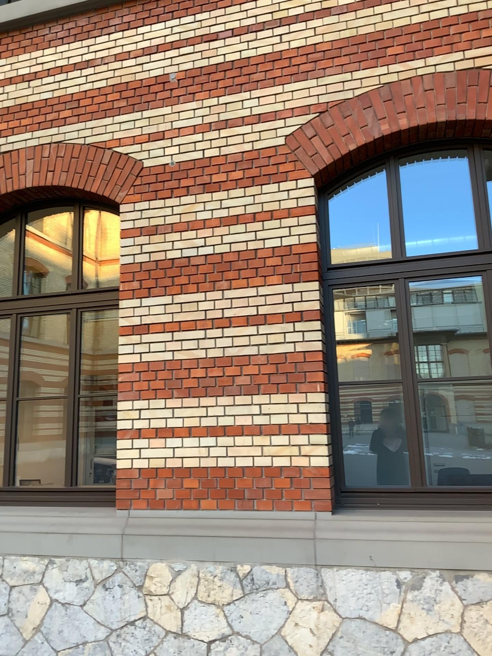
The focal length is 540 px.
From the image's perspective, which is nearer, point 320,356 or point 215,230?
point 320,356

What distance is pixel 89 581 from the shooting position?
149 inches

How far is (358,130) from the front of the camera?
3.93m

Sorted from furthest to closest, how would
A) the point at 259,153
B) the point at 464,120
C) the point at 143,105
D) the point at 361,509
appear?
1. the point at 143,105
2. the point at 259,153
3. the point at 464,120
4. the point at 361,509

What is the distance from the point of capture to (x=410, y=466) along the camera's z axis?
370 centimetres

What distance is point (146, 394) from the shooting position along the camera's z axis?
403 centimetres

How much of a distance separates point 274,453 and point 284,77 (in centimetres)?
282

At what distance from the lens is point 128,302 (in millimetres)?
4199

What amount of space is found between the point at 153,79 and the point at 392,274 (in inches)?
100

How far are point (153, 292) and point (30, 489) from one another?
6.36 ft

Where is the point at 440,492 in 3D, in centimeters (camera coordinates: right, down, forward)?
(130, 114, 362)

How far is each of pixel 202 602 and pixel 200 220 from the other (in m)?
2.67

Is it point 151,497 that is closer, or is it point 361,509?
point 361,509

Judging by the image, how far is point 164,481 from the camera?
388 cm

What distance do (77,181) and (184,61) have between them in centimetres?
133

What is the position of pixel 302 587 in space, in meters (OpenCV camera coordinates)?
(0.36, 1.67, 3.42)

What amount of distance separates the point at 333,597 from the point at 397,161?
3050mm

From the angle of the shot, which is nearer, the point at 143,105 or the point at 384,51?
the point at 384,51

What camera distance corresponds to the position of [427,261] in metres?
3.91

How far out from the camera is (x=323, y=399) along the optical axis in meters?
3.71

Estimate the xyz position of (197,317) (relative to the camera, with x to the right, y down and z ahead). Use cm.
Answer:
(-35, -2, 402)

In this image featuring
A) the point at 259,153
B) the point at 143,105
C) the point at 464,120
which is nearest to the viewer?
the point at 464,120

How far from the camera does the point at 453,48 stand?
3863 mm
